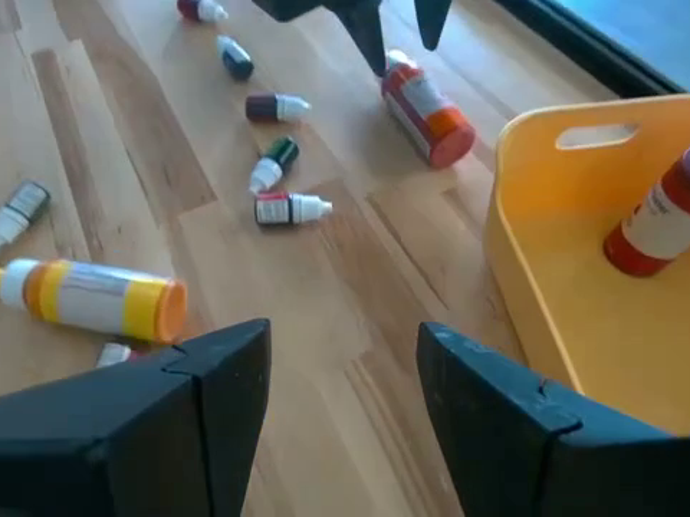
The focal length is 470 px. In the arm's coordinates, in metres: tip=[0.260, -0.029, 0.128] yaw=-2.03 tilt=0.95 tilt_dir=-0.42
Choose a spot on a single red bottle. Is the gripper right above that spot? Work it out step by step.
Single red bottle: at (684, 200)
Going straight down, the gripper lands at: (347, 459)
Gap right in the image ≈ 0.172 m
Gap up in the image ≈ 0.106 m
Image right, in the arm's axes = (cos(yaw), sin(yaw)) = (cos(-2.03), sin(-2.03)) = (-0.443, -0.896)
Image up, in the arm's axes = (-sin(yaw), cos(yaw)) = (0.896, -0.443)
Move = gap right · image right + gap up · image up = 0.172 · (-0.443, -0.896) + 0.106 · (0.896, -0.443) = (0.019, -0.201) m
Target = tip + move = (0.260, -0.029) + (0.019, -0.201) = (0.279, -0.230) m
Distance to move = √(0.019² + (-0.201)²) = 0.202 m
Lined up (within 0.02 m)? 0.202 ≥ 0.02, so no
